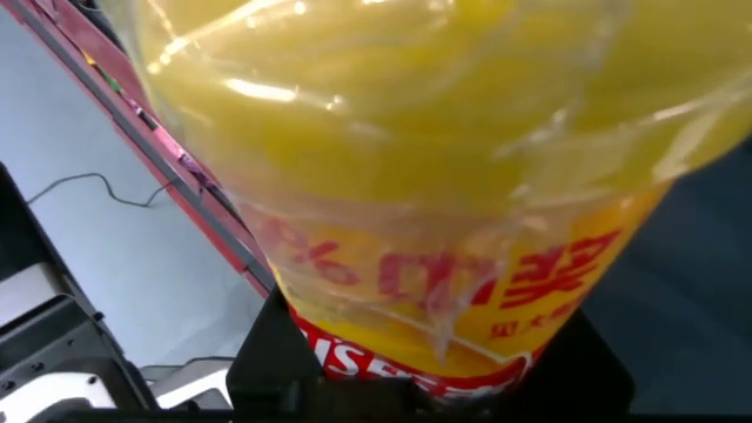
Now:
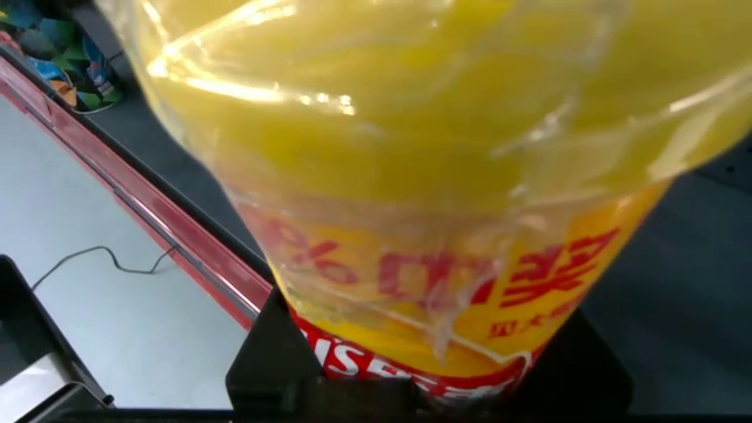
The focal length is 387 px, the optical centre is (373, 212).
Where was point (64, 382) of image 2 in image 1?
[53, 293]
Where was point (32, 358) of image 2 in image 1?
[21, 265]
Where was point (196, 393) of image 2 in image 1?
[184, 328]
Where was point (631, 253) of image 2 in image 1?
[668, 220]
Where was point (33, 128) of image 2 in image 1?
[30, 42]
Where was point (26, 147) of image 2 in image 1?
[21, 61]
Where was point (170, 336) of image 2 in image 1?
[161, 271]
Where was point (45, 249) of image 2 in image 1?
[38, 170]
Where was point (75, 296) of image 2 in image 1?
[67, 221]
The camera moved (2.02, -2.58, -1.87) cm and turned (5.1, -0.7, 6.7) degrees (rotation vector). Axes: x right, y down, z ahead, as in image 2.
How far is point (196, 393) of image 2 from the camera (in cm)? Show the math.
In image 1: (184, 328)
Lens distortion: small
Without the rotation = (184, 328) rotated by (-5.1, 0.7, -6.7) degrees = (201, 388)
Shift in x = 201 - 196 = 5 px, too small to triangulate
Depth ~ 113.5 cm
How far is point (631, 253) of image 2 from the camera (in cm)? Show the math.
In image 1: (668, 220)
Lens distortion: small
Without the rotation = (668, 220) rotated by (-5.1, 0.7, -6.7) degrees = (677, 220)
Shift in x = 677 - 631 = 46 px
Pixels from centre = 677 - 373 = 304 px
Depth = (focal length * move right - pixels from centre * move ahead) / shift = (387 * 2.02 - 304 * (-1.87)) / 46 = (781.74 - (-568.48)) / 46 = 1350.22 / 46 = 29.4 cm
